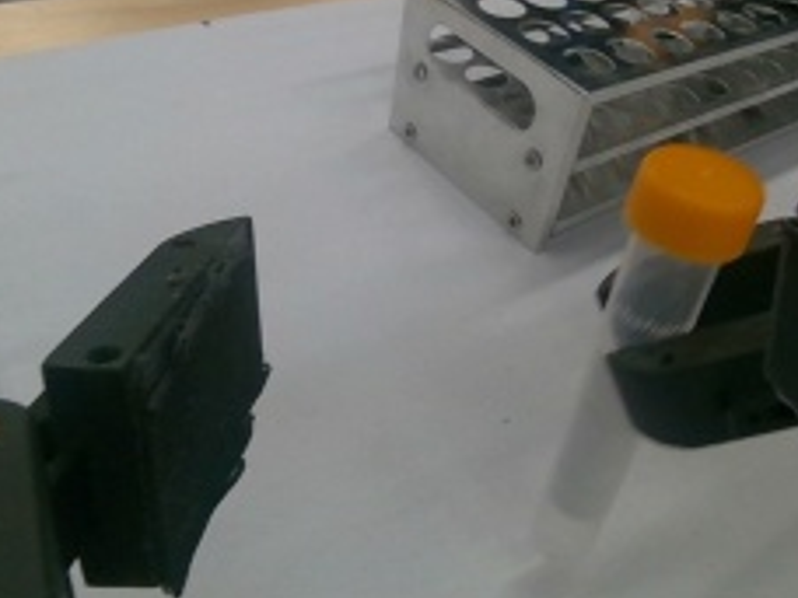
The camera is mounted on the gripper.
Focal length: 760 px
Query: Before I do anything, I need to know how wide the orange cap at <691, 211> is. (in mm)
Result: roughly 21 mm
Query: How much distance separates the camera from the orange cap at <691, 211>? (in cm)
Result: roughly 12.2 cm
